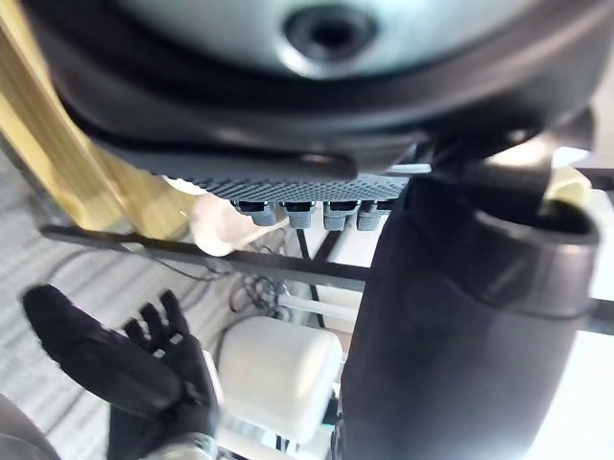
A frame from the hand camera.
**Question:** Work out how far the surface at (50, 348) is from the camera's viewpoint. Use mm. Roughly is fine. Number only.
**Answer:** 178

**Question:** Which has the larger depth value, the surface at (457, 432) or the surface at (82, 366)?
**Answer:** surface at (82, 366)

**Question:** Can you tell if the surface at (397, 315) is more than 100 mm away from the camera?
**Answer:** no

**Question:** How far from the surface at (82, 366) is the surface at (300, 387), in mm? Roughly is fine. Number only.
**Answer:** 912

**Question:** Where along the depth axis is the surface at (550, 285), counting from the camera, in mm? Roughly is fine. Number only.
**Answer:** 50

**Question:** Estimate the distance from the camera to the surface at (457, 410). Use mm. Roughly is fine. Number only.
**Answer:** 61

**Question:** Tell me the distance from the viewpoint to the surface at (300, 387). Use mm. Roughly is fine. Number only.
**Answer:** 982

